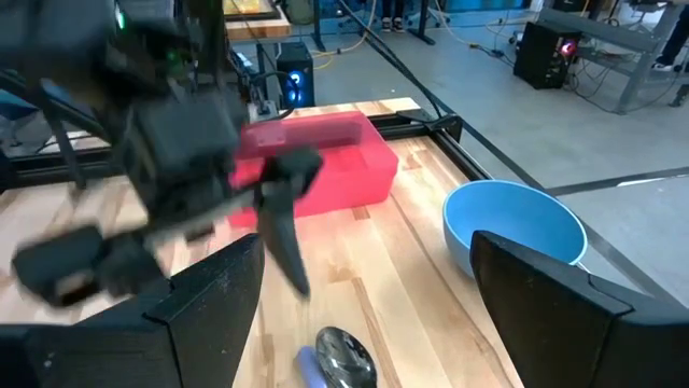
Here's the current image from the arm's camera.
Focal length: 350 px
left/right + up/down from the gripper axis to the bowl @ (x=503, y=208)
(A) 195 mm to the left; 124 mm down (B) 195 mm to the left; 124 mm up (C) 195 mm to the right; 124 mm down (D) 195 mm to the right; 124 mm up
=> (C) 195 mm to the right; 124 mm down
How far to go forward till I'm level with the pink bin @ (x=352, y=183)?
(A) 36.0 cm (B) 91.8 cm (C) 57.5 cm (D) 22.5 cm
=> (A) 36.0 cm
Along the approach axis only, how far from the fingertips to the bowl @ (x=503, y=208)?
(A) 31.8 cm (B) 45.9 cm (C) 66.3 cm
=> (A) 31.8 cm
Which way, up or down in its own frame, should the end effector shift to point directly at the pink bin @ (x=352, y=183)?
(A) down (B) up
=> (A) down
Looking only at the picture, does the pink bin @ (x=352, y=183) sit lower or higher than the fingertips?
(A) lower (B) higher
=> (B) higher
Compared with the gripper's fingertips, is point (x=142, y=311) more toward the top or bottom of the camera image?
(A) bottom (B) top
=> (A) bottom
